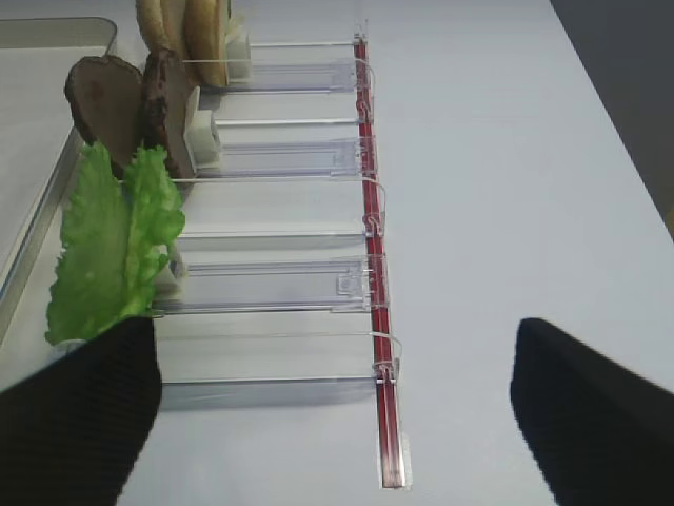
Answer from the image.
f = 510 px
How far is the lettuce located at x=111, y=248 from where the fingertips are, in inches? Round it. 6 in
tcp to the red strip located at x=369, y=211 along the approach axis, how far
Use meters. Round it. 0.25 m
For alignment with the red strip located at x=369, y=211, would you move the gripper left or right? Right
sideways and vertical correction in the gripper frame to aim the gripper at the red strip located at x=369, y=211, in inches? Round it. 1 in to the right; 2 in down
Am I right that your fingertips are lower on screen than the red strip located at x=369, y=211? Yes
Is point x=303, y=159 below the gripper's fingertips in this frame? No
